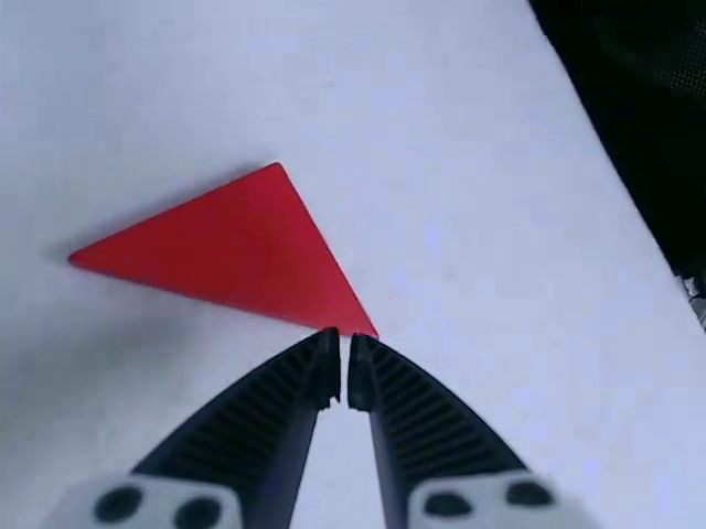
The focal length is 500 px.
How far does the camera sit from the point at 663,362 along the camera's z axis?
270mm

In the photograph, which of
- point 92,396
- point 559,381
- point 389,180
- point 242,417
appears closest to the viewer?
point 242,417

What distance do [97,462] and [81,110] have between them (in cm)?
9.7

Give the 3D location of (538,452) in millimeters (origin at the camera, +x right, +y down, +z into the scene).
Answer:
(74, 80, 213)

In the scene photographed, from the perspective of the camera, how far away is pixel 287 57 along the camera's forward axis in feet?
0.596

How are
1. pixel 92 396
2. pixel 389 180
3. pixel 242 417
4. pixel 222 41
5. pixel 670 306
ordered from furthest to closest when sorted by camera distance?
pixel 670 306 > pixel 389 180 > pixel 222 41 > pixel 92 396 > pixel 242 417

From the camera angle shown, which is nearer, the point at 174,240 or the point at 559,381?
the point at 174,240

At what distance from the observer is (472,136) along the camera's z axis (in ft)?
0.741

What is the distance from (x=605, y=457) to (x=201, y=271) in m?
0.202

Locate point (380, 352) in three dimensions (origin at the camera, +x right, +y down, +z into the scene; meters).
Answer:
(0.003, 0.021, 0.117)

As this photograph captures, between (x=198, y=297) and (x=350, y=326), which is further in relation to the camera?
(x=350, y=326)

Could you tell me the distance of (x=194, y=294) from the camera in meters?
0.146

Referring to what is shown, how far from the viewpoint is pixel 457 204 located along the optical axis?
21.4cm

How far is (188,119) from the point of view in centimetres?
15.9

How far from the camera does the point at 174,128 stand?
156mm

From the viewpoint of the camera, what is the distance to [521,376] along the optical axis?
8.49 inches

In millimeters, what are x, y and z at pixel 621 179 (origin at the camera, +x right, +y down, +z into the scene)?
(145, -49, 283)

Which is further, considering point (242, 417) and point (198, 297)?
point (198, 297)

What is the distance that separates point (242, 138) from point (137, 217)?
44 mm

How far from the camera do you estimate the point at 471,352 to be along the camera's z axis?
204mm

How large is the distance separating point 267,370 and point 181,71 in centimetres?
10.7
